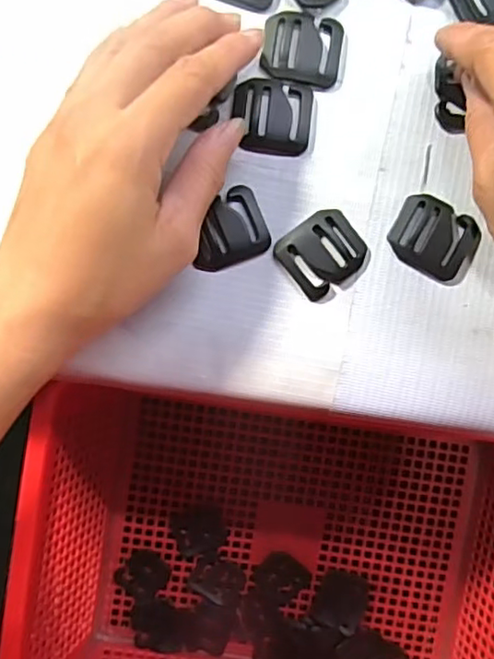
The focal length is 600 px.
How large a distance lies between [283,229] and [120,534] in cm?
26.0

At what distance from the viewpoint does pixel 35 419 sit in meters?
0.308

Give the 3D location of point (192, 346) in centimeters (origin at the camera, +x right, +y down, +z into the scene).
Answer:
(-2.4, 0.7, 26.0)

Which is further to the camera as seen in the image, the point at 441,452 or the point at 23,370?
the point at 441,452

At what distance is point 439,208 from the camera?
26.4cm

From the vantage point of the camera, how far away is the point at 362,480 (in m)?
0.410

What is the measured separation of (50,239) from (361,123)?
147 mm

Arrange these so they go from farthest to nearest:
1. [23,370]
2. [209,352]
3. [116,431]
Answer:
[116,431]
[209,352]
[23,370]

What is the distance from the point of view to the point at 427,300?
26.6 cm

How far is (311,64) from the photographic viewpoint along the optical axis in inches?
10.54

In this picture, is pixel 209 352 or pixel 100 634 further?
pixel 100 634

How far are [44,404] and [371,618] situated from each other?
0.274 m

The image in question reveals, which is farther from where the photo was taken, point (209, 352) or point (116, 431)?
point (116, 431)

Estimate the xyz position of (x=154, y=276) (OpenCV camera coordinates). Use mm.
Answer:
(-35, -20, 227)

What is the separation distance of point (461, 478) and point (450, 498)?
0.015m

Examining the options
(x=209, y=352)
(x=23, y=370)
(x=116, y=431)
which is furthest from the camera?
(x=116, y=431)

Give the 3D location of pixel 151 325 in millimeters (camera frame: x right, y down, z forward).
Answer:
(-41, -1, 258)

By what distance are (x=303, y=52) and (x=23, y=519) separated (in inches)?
10.46

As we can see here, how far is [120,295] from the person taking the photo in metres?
0.223

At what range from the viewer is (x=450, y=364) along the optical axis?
26.4cm

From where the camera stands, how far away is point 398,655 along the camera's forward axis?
1.353 ft

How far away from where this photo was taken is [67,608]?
1.225 ft

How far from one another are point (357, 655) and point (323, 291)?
287mm
